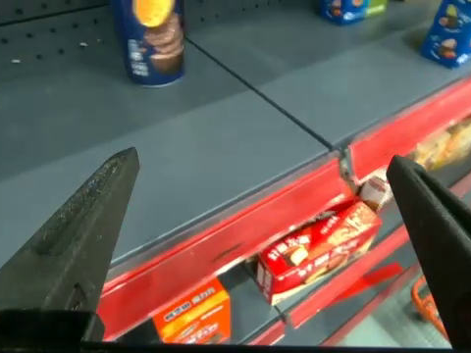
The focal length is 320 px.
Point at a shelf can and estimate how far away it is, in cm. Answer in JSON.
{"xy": [151, 44], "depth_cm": 29.6}
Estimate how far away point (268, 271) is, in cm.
55.7
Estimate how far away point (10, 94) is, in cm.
32.4
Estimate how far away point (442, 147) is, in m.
0.765
